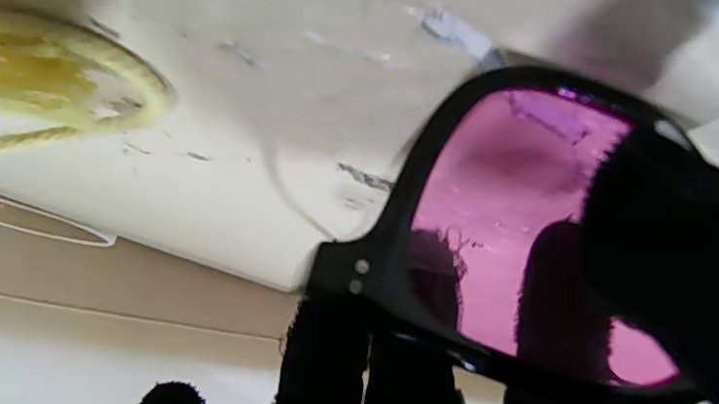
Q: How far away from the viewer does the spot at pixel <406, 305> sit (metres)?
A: 0.092 metres
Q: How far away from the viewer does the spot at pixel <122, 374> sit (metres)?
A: 0.308 metres
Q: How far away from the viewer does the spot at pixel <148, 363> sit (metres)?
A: 0.314 metres
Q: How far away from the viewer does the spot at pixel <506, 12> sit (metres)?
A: 0.065 metres
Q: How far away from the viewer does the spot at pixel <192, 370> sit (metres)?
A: 0.319 metres
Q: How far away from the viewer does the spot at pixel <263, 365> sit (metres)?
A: 0.330 metres
